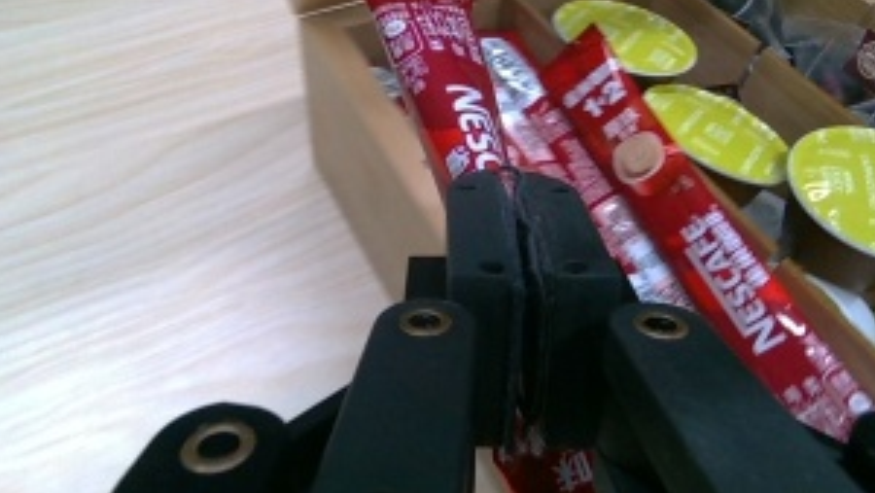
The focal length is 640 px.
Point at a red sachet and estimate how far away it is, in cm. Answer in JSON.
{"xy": [745, 301], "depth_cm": 16.9}
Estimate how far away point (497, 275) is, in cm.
7.5
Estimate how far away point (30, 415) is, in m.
0.198
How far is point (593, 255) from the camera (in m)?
0.078
